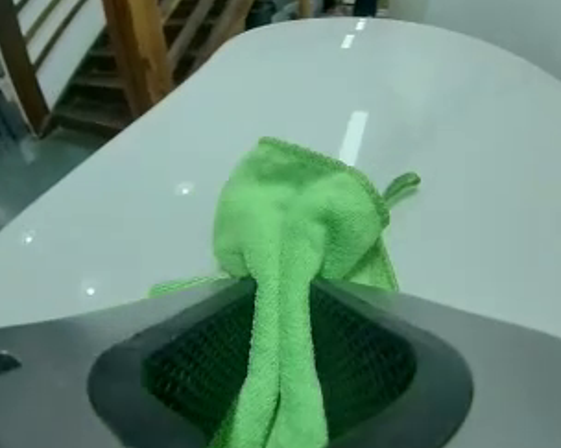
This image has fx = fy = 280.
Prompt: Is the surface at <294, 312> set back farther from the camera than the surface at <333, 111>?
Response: No

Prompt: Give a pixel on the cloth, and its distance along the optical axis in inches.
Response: <294, 286>, 4 inches

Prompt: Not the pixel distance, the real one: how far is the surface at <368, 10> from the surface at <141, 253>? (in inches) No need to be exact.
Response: It comes to 145 inches.

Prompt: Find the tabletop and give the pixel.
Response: <436, 106>

